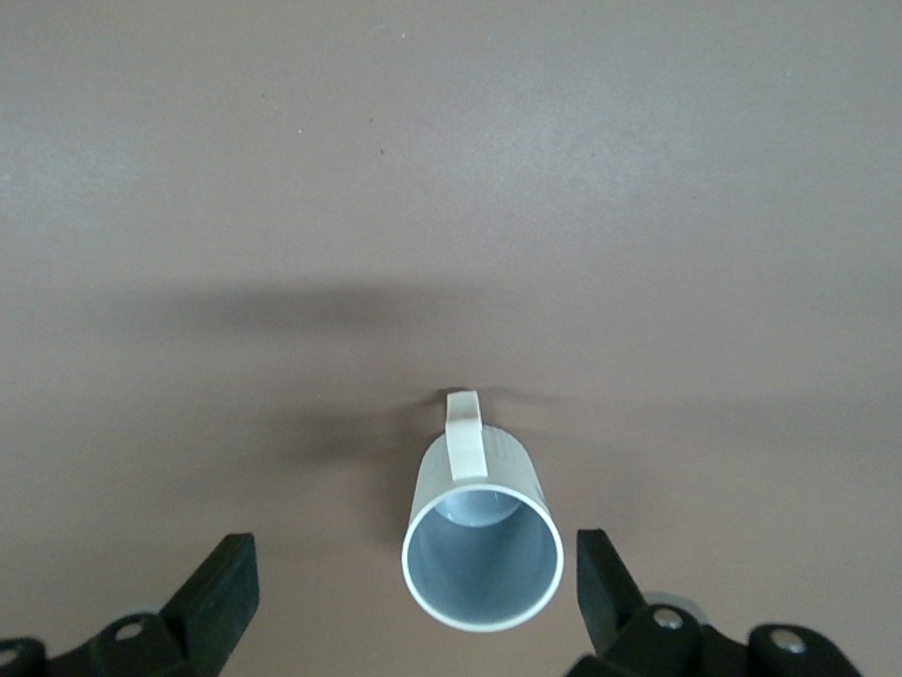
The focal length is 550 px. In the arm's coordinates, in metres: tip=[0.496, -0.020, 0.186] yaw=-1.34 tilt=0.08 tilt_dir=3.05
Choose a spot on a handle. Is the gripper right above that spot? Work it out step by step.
Handle: at (465, 430)
Going straight down, the gripper lands at: (441, 377)
Offset right in the image ≈ 0.014 m
Offset up in the image ≈ -0.013 m
Image right, in the arm's axes = (cos(yaw), sin(yaw)) = (cos(-1.34), sin(-1.34)) = (0.229, -0.973)
Image up, in the arm's axes = (-sin(yaw), cos(yaw)) = (0.973, 0.229)
Move = offset right × image right + offset up × image up = 0.014 × (0.229, -0.973) + (-0.013) × (0.973, 0.229) = (-0.009, -0.017) m
New position = tip + move = (0.496, -0.020) + (-0.009, -0.017) = (0.487, -0.037) m
Length of the move = √((-0.009)² + (-0.017)²) = 0.019 m
Lined up (within 0.02 m)? 0.019 < 0.02, so yes
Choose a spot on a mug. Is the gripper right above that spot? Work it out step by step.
Mug: at (481, 543)
Going straight down, the gripper lands at: (441, 377)
Offset right in the image ≈ 0.023 m
Offset up in the image ≈ -0.106 m
Image right, in the arm's axes = (cos(yaw), sin(yaw)) = (cos(-1.34), sin(-1.34)) = (0.229, -0.973)
Image up, in the arm's axes = (-sin(yaw), cos(yaw)) = (0.973, 0.229)
Move = offset right × image right + offset up × image up = 0.023 × (0.229, -0.973) + (-0.106) × (0.973, 0.229) = (-0.098, -0.047) m
New position = tip + move = (0.496, -0.020) + (-0.098, -0.047) = (0.398, -0.067) m
Length of the move = √((-0.098)² + (-0.047)²) = 0.109 m
Lined up (within 0.02 m)? 0.109 ≥ 0.02, so no
